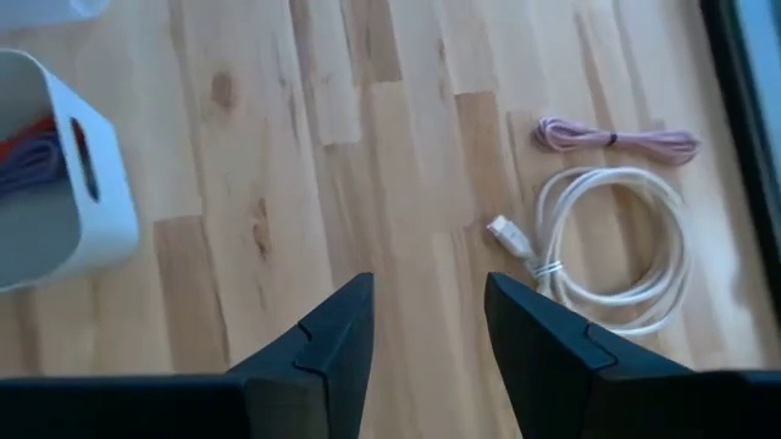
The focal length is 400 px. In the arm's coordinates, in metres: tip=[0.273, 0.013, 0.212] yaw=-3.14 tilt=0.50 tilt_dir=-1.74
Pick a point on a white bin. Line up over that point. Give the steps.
White bin: pixel (68, 223)
Where the gripper would land: (385, 278)
Offset right in the picture ≈ -0.243 m
Offset up in the picture ≈ 0.040 m
Picture right, in the arm's axes = (cos(yaw), sin(yaw)) = (cos(-3.14), sin(-3.14)) = (-1.000, -0.002)
Picture up, in the arm's axes = (-sin(yaw), cos(yaw)) = (0.002, -1.000)
Move = offset right * picture right + offset up * picture up = -0.243 * (-1.000, -0.002) + 0.040 * (0.002, -1.000) = (0.243, -0.040) m
Goal = tip + move = (0.273, 0.013) + (0.243, -0.040) = (0.516, -0.027) m
Distance to move = sqrt(0.243^2 + (-0.040)^2) = 0.246 m
Lined up before moving (within 0.02 m)? 0.246 >= 0.02, so no
